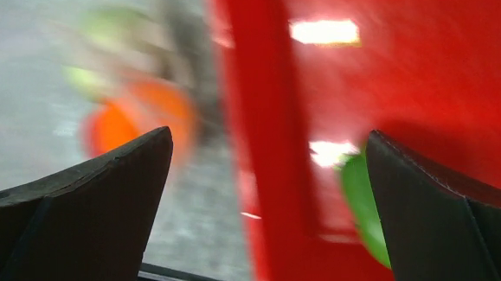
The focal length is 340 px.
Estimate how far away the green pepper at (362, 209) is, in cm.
23.1
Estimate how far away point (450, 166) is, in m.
0.269
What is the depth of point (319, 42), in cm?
30.1
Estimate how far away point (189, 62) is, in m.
0.362
